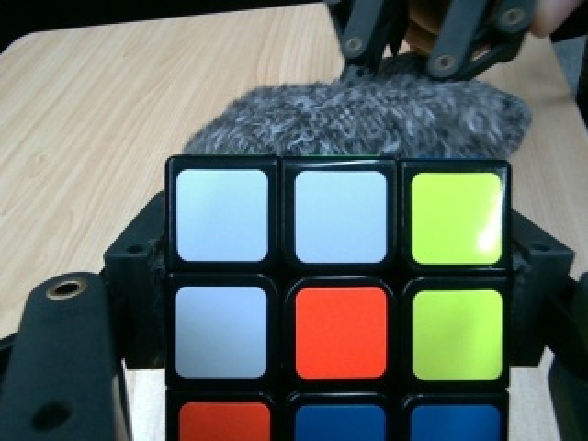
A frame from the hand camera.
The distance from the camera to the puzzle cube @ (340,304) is 3in.
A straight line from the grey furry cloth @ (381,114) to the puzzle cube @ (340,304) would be 3in long.
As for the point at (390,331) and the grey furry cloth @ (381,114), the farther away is the grey furry cloth @ (381,114).
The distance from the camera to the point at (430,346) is 3in.
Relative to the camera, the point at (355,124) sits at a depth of 5in.
